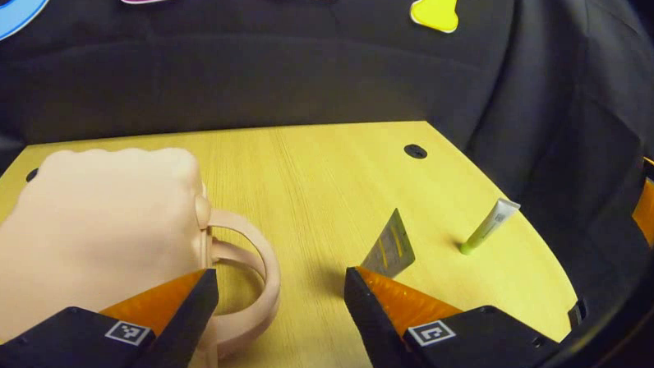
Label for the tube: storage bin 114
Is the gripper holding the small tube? No, the tube is standing on the table away from the gripper.
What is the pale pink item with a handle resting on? It is resting on the light wooden table.
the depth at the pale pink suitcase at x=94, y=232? Its depth is about 14.4 centimeters.
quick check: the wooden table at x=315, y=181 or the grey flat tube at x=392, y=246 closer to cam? The grey flat tube, by the look of it.
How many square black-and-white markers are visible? Two markers
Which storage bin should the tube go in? The tube should go in storage bin 114.
